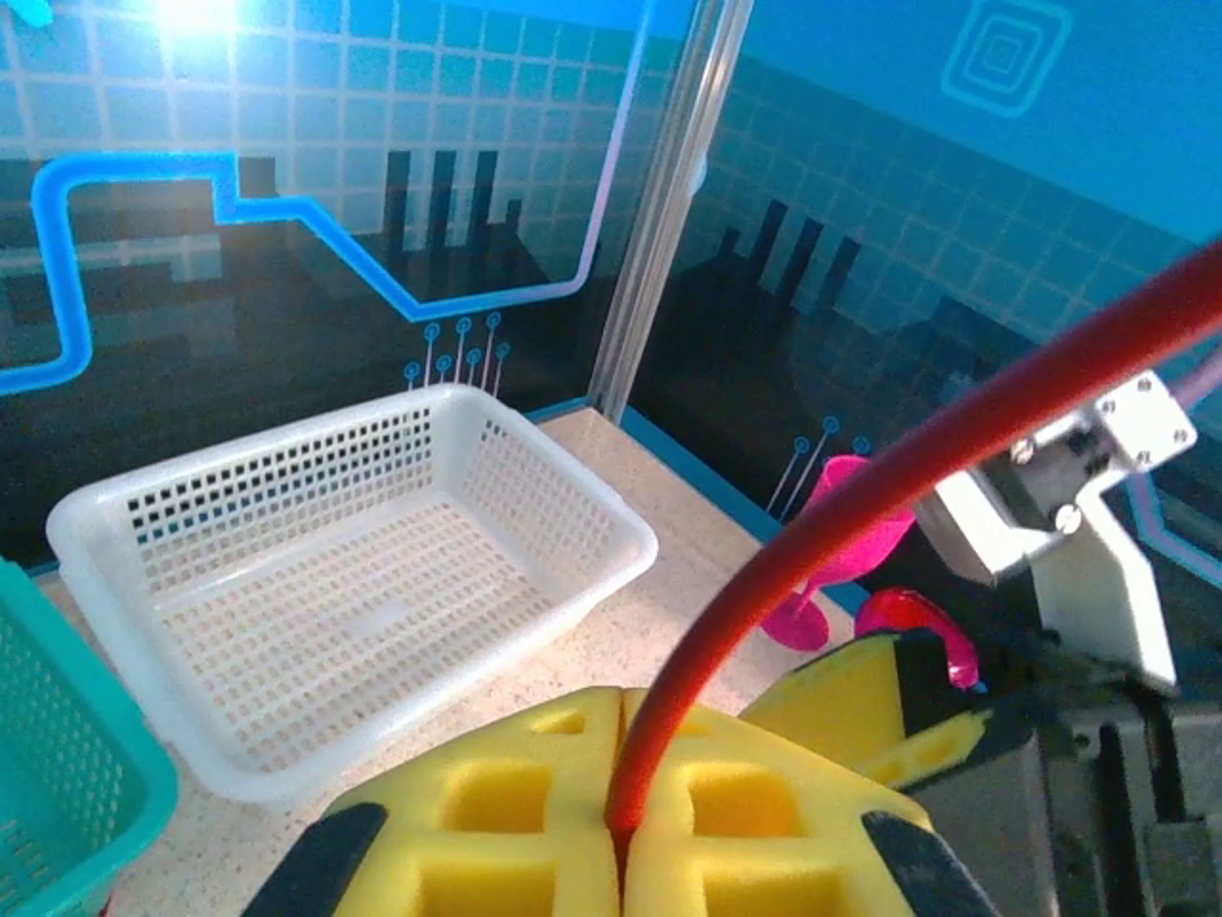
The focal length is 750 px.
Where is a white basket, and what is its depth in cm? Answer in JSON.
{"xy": [294, 587], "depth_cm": 57.8}
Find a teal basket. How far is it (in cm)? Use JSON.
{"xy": [86, 778], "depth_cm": 39.0}
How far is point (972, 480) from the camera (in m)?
0.180
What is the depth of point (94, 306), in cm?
48.7
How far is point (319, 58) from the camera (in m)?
0.496
